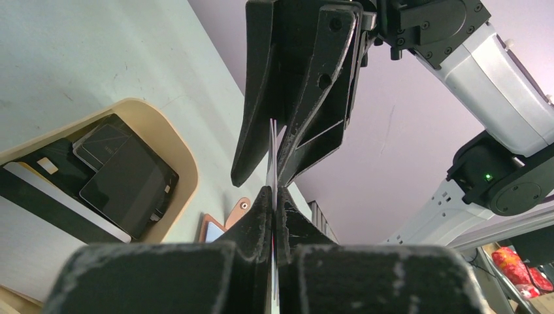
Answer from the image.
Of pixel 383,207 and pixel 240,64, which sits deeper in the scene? pixel 383,207
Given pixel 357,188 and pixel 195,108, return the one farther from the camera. pixel 357,188
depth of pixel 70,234 approximately 0.172 m
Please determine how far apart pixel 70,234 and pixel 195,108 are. approximately 0.285 m
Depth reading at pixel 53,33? approximately 0.251 m
